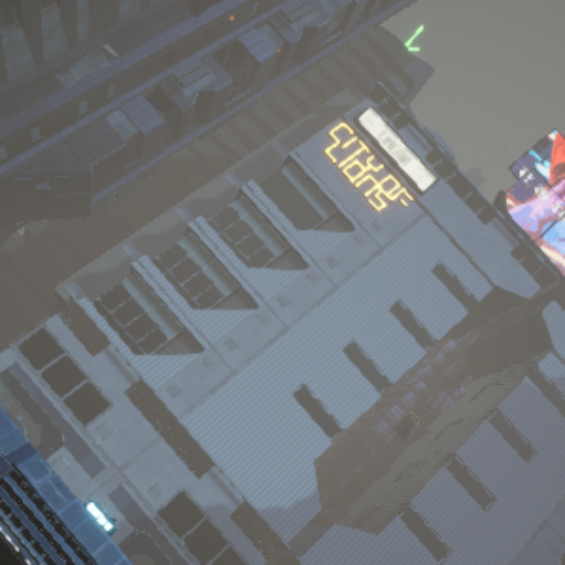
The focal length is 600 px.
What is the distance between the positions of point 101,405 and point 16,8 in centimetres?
2568

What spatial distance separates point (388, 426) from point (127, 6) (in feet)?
186

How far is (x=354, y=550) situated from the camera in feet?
143

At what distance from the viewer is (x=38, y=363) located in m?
42.3

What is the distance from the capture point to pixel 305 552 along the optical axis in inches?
1681

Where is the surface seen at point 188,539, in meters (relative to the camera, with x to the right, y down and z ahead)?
(-6.75, 18.44, 40.41)

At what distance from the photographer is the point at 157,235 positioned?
52654mm

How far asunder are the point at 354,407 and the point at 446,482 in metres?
9.63

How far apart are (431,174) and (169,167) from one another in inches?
1103

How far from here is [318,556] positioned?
140ft

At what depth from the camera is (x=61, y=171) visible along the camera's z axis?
43.5 metres

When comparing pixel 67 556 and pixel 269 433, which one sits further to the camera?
pixel 269 433

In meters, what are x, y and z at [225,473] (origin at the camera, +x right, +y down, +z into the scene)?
(-4.19, 14.12, 42.51)

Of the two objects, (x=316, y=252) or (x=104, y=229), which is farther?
(x=104, y=229)

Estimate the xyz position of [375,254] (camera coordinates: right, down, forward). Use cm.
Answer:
(783, -199, 5500)

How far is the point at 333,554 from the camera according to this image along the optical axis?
141 ft

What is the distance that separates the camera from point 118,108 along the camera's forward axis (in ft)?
154

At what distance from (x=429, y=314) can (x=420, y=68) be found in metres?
44.2

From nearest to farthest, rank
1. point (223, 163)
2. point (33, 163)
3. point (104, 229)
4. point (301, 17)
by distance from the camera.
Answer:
point (33, 163)
point (301, 17)
point (104, 229)
point (223, 163)

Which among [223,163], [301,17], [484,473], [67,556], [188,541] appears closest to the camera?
[67,556]

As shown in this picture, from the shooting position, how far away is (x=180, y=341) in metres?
46.8

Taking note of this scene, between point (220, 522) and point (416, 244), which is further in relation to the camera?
point (416, 244)

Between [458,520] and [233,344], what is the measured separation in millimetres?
22707
